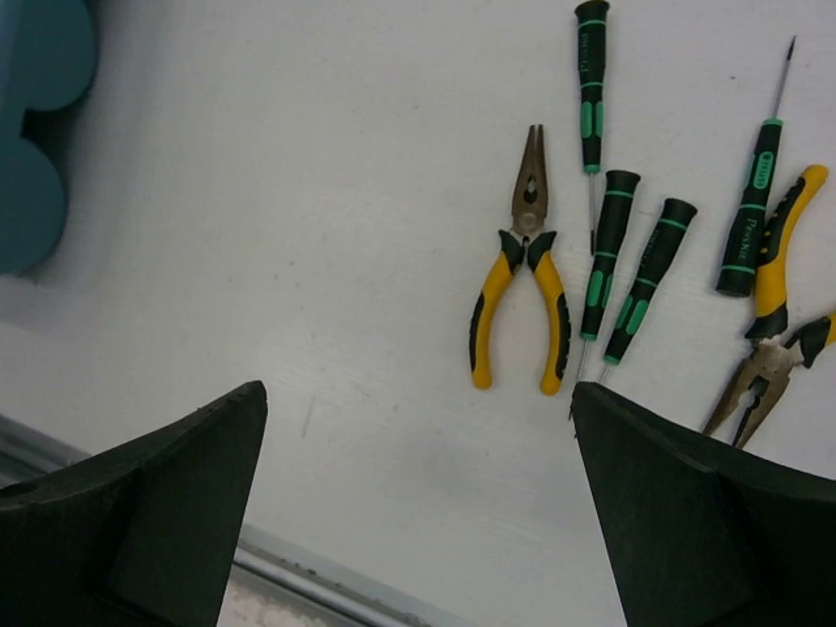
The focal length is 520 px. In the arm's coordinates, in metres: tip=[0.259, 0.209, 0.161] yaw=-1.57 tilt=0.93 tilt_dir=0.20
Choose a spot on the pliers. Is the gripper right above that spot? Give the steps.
Pliers: at (529, 205)
Where the gripper would land: (494, 371)
Error right in the picture: about 0.024 m
Error up in the picture: about 0.098 m
Picture right, in the arm's axes = (cos(yaw), sin(yaw)) = (cos(-1.57), sin(-1.57)) = (0.001, -1.000)
Picture up, in the arm's axes = (-sin(yaw), cos(yaw)) = (1.000, 0.001)
Move = error right * picture right + error up * picture up = 0.024 * (0.001, -1.000) + 0.098 * (1.000, 0.001) = (0.098, -0.024) m
Target = tip + move = (0.259, 0.209) + (0.098, -0.024) = (0.357, 0.185) m
Length of the move = sqrt(0.098^2 + (-0.024)^2) = 0.101 m
Lined up (within 0.02 m)? 0.101 >= 0.02, so no
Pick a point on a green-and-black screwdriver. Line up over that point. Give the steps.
Green-and-black screwdriver: at (596, 18)
Where the gripper would land: (494, 371)
Error right in the picture: about 0.065 m
Error up in the picture: about 0.202 m
Picture right, in the arm's axes = (cos(yaw), sin(yaw)) = (cos(-1.57), sin(-1.57)) = (0.001, -1.000)
Picture up, in the arm's axes = (-sin(yaw), cos(yaw)) = (1.000, 0.001)
Move = error right * picture right + error up * picture up = 0.065 * (0.001, -1.000) + 0.202 * (1.000, 0.001) = (0.202, -0.065) m
Target = tip + move = (0.259, 0.209) + (0.202, -0.065) = (0.461, 0.144) m
Length of the move = sqrt(0.202^2 + (-0.065)^2) = 0.212 m
Lined up to begin with (within 0.02 m)? 0.212 >= 0.02, so no
